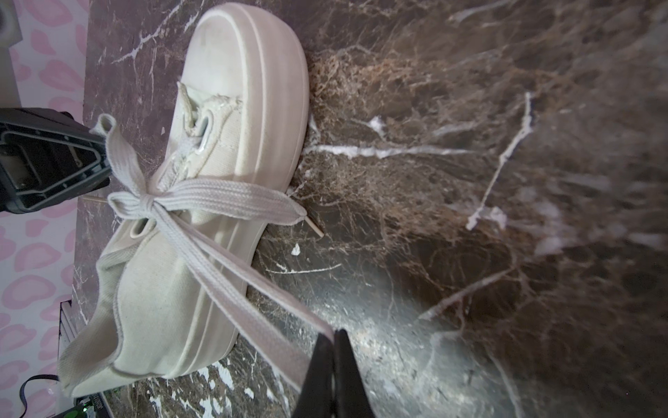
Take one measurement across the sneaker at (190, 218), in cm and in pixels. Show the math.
Real span ≈ 19.9 cm
Endpoints: (185, 59), (196, 369)
Apparent span = sqrt((196 - 185)^2 + (369 - 59)^2) = 310 px
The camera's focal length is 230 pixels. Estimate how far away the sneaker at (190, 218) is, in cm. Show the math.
Distance = focal length * real span / apparent span = 230 * 19.9 / 310 = 14.8 cm
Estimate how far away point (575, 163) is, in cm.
8.6
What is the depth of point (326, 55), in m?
0.146
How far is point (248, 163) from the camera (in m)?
0.130
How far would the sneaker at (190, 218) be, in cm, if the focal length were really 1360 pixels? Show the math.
Distance = focal length * real span / apparent span = 1360 * 19.9 / 310 = 87.3 cm
